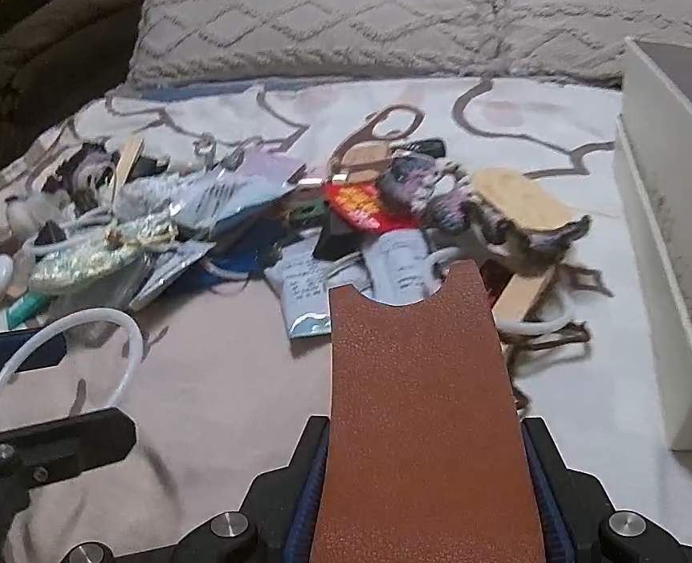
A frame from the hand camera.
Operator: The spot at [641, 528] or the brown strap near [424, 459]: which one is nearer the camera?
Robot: The spot at [641, 528].
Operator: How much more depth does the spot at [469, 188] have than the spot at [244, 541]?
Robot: Approximately 22.7 cm.
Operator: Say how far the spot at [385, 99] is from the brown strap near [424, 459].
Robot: Around 48.1 cm, point to point.
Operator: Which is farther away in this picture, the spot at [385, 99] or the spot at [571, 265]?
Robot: That would be the spot at [385, 99].
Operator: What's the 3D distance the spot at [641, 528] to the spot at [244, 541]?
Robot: Best guess: 6.7 cm.
